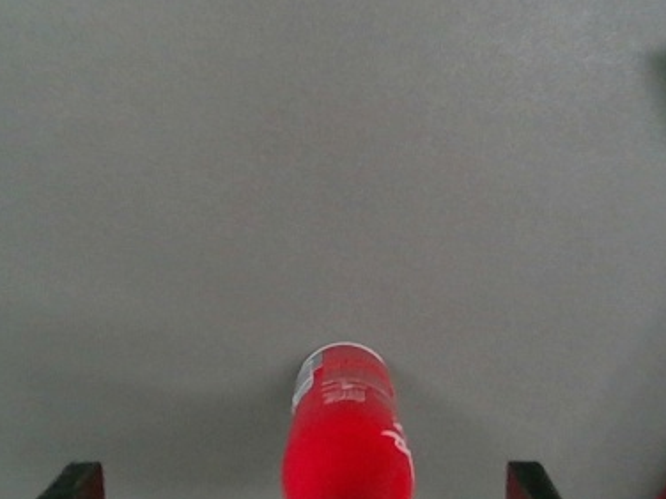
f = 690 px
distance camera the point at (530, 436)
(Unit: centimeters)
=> 37.9 centimeters
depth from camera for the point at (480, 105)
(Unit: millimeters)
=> 357 millimeters
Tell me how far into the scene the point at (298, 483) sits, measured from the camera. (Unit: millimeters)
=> 255 millimeters
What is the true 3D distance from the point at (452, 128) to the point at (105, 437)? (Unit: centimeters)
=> 25.4 centimeters
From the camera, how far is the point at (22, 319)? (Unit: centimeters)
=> 37.1 centimeters
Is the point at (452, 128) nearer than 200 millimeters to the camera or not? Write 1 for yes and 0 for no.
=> 0
